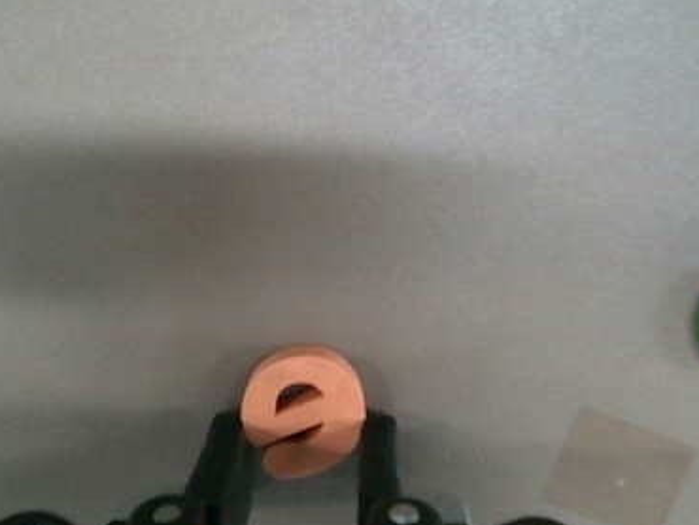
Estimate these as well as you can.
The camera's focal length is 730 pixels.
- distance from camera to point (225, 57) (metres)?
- 0.147 metres
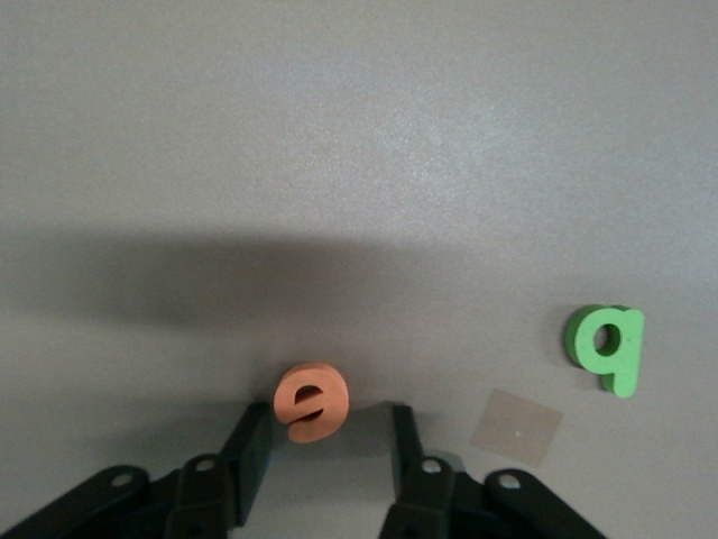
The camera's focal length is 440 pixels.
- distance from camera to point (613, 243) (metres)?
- 0.157 metres
